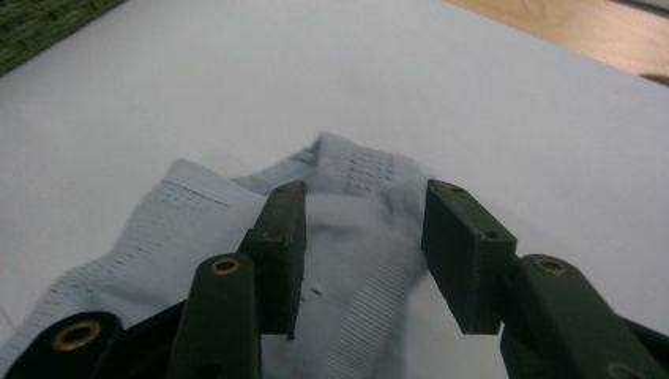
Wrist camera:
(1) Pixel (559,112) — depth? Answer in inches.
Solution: Pixel (559,112) sits about 7.4in away.
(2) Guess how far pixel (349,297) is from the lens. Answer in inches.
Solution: 4.8in.
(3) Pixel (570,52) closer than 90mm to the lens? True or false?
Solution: False
